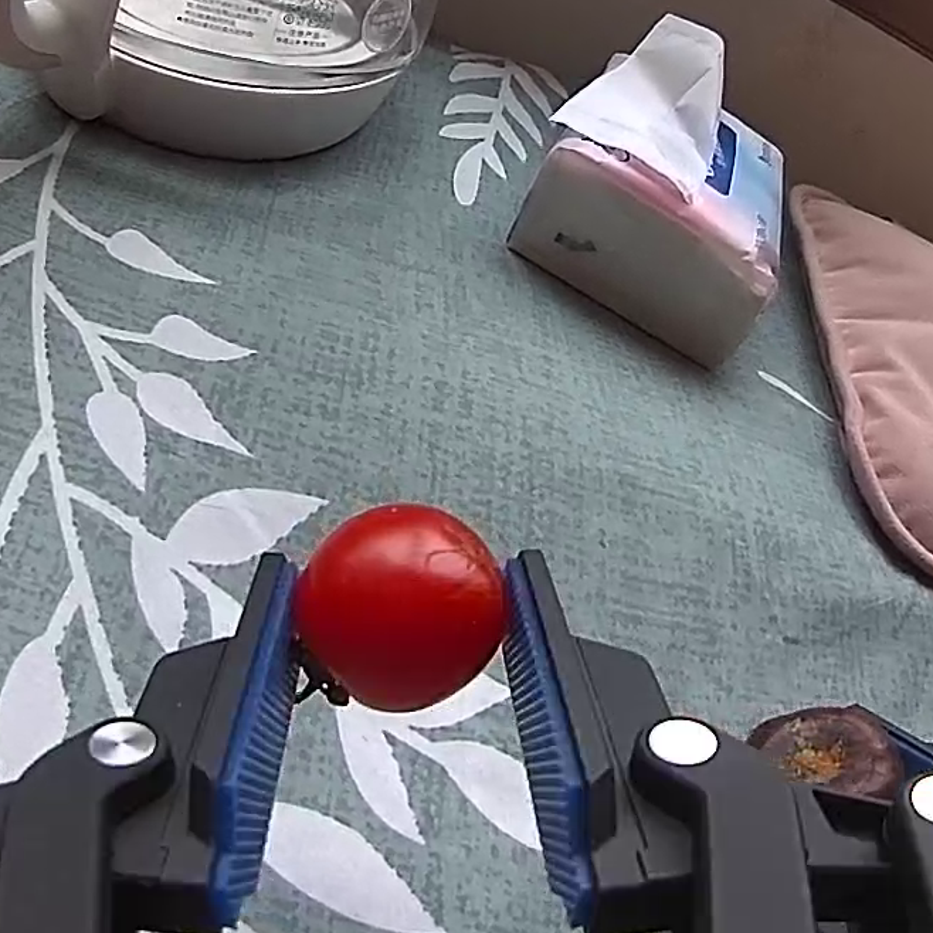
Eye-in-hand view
Slicing the image top to bottom at a point between the red tomato at (x=397, y=606) and the tissue pack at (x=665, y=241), would the tissue pack be in the left or right half?
Options: right | left
right
When the tissue pack is pulled away from the red tomato at (x=397, y=606), which side of the tissue pack goes first, right or left?
Options: right | left
right
Would it be incorrect to say the tissue pack sits farther from the lens than the red tomato at (x=397, y=606)?
Options: yes | no
no
